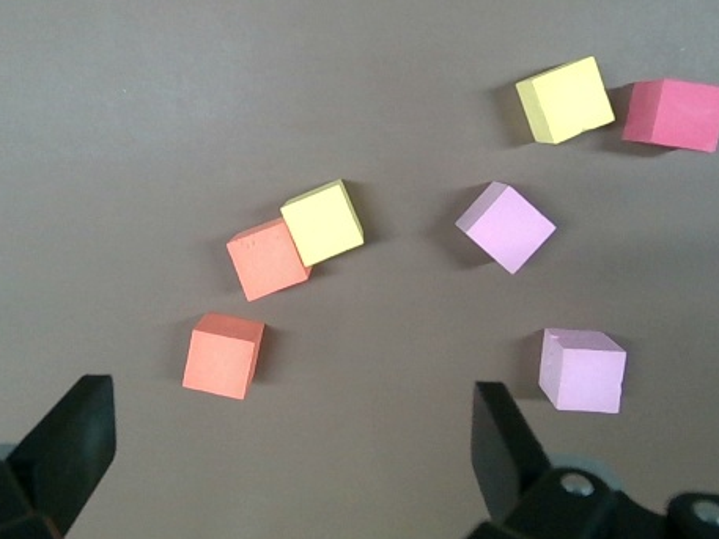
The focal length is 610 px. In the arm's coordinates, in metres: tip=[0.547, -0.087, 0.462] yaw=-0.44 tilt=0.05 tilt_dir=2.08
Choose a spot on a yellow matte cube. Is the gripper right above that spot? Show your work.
Yellow matte cube: pixel (321, 219)
Spot straight below the gripper: (339, 223)
Error right in the picture ≈ -0.017 m
Error up in the picture ≈ 0.005 m
Picture right, in the arm's axes = (cos(yaw), sin(yaw)) = (cos(-0.44), sin(-0.44)) = (0.905, -0.426)
Picture up, in the arm's axes = (-sin(yaw), cos(yaw)) = (0.426, 0.905)
Move = error right × picture right + error up × picture up = -0.017 × (0.905, -0.426) + 0.005 × (0.426, 0.905) = (-0.013, 0.012) m
New position = tip + move = (0.547, -0.087) + (-0.013, 0.012) = (0.534, -0.075) m
Length of the move = √((-0.013)² + 0.012²) = 0.018 m
Lined up (within 0.02 m)? 0.018 < 0.02, so yes
